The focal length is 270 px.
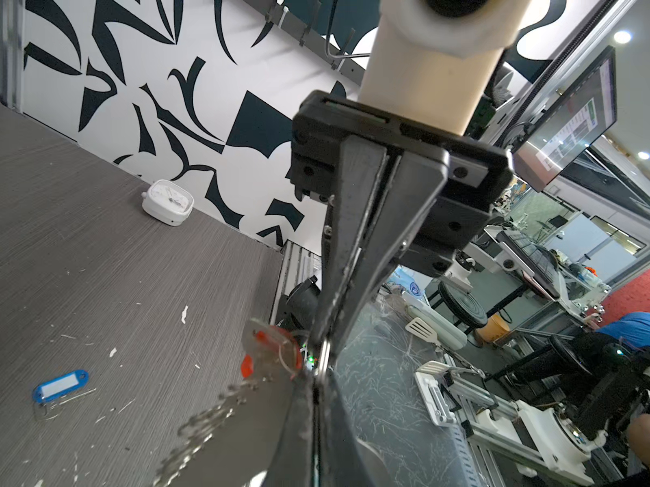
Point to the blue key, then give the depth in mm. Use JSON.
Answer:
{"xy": [60, 386], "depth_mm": 316}

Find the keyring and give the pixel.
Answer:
(322, 358)

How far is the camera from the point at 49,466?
27.7 cm

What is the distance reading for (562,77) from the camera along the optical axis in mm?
566

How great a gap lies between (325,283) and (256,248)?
63.0cm

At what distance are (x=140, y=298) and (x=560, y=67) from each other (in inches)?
35.23

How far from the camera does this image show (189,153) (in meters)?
0.673

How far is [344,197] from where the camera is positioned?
0.343ft

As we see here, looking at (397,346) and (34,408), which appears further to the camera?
(397,346)

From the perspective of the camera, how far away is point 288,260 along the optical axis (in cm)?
73.7

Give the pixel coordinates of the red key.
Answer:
(247,367)

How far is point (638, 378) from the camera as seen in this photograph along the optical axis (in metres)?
0.674

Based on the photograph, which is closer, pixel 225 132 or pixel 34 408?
pixel 34 408

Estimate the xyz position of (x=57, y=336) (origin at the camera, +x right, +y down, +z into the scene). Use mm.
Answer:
(-351, 114, 348)

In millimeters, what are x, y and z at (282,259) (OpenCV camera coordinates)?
(-114, 40, 731)

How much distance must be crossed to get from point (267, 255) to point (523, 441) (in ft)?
2.627

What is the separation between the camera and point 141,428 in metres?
0.336

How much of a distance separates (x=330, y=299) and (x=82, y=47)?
82.0 cm

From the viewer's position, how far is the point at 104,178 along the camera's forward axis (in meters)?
0.575

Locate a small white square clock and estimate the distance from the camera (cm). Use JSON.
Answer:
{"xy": [167, 202], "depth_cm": 57.8}

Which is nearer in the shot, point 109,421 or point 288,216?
point 109,421
